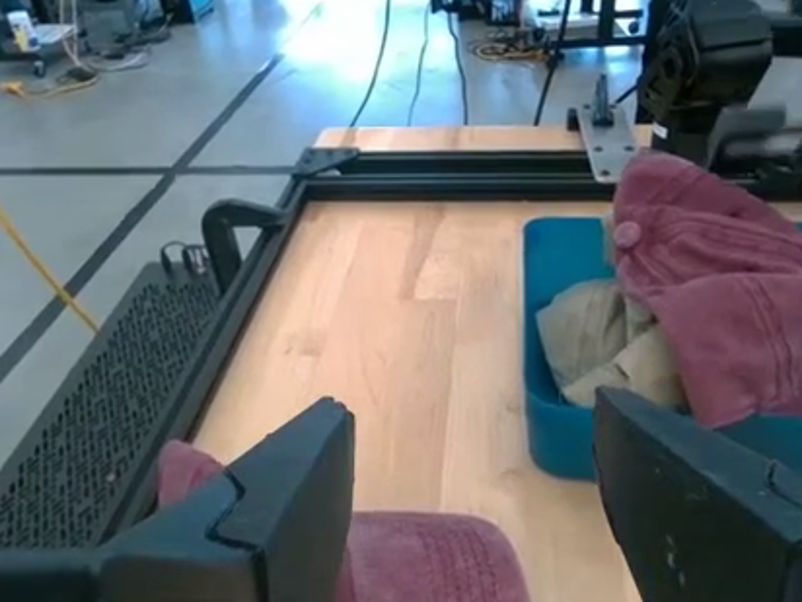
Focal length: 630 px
Q: I need to center on the maroon hat at <783, 349>. Shift left or right?
A: My answer: right.
Q: How far is the maroon hat at <783, 349> in front of your fingers, counting only the direction they point?
A: 16.2 cm along the approach axis.
